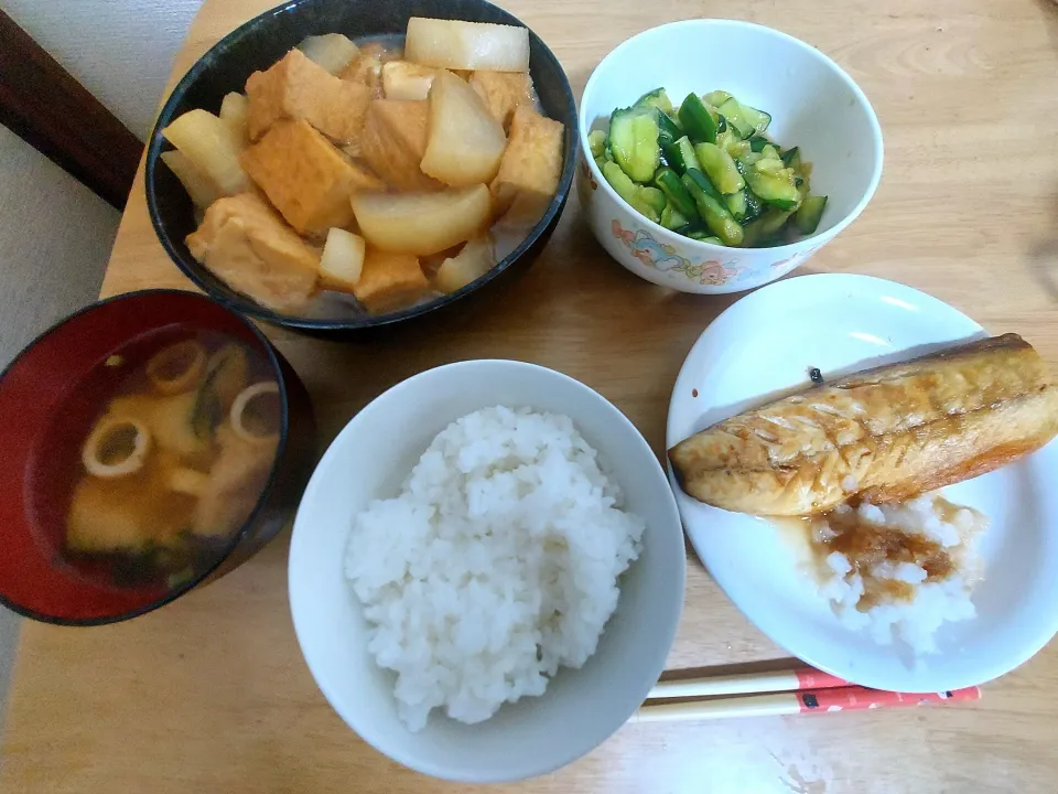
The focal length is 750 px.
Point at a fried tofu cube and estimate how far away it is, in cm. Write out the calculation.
Pixel: (306, 176)
Opposite edges: (258, 141), (352, 211)
Size in pixels = √((352 - 258)² + (211 - 141)²) = 117 px
True size ≈ 3.9 cm
Distance = focal length · true size / size in pixels = 750 · 3.9 / 117 = 25.0 cm
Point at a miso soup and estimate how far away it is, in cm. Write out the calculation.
Pixel: (171, 457)
Opposite edges: (109, 582), (228, 338)
Size in pixels = √((228 - 109)² + (582 - 338)²) = 271 px
True size ≈ 9.2 cm
Distance = focal length · true size / size in pixels = 750 · 9.2 / 271 = 25.5 cm
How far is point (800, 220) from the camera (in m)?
0.287
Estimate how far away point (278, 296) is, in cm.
25.4
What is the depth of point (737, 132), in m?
0.299
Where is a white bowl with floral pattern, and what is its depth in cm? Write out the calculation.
Pixel: (759, 85)
Opposite edges: (579, 193), (865, 98)
Size in pixels = √((865 - 579)² + (193 - 98)²) = 301 px
True size ≈ 11.8 cm
Distance = focal length · true size / size in pixels = 750 · 11.8 / 301 = 29.4 cm
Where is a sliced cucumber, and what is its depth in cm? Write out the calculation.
Pixel: (636, 141)
Opposite edges: (629, 108), (643, 181)
Size in pixels = √((643 - 629)² + (181 - 108)²) = 74 px
True size ≈ 2.7 cm
Distance = focal length · true size / size in pixels = 750 · 2.7 / 74 = 27.4 cm
